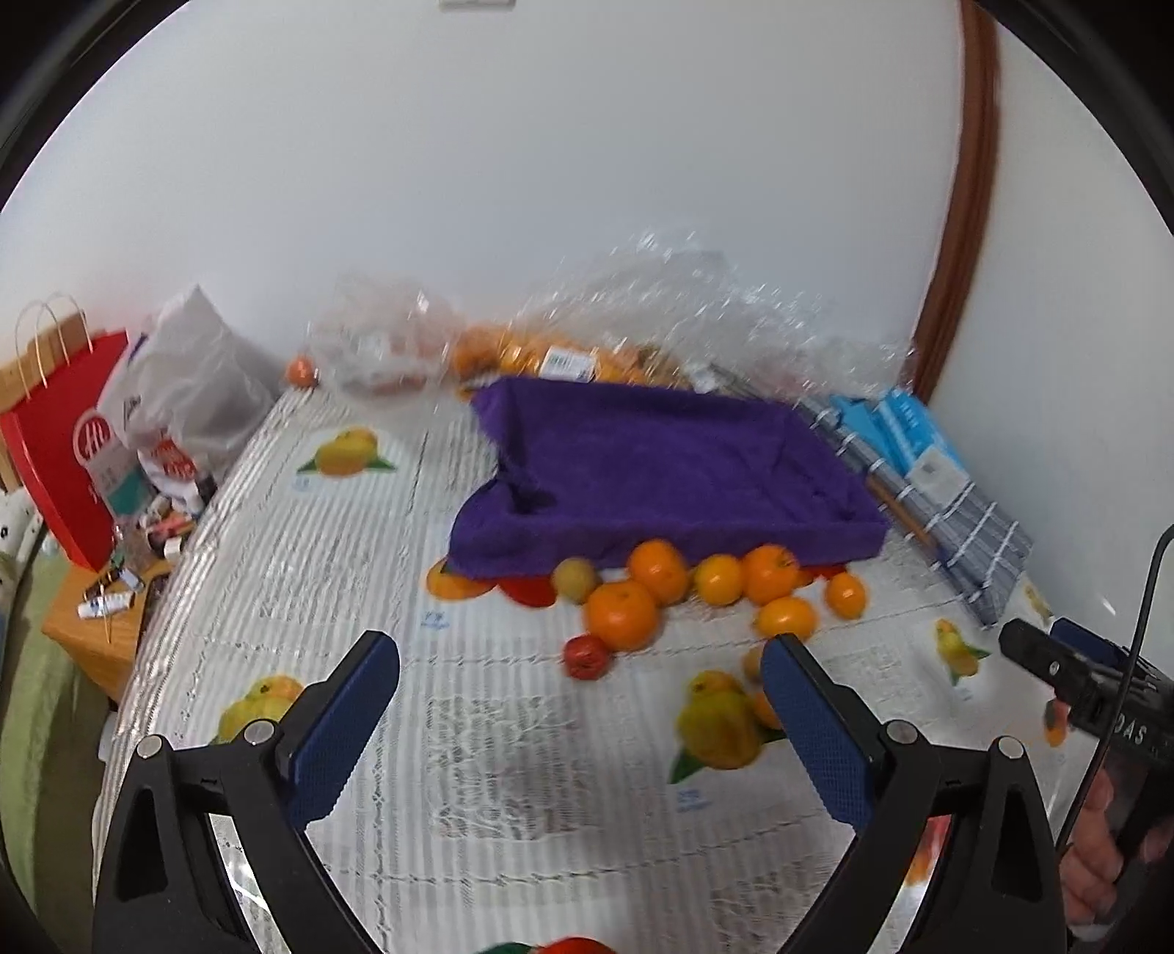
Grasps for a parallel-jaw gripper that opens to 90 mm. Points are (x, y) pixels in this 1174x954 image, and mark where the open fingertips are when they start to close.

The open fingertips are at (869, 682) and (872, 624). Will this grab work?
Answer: No

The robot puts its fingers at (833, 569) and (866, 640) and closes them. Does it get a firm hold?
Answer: Yes

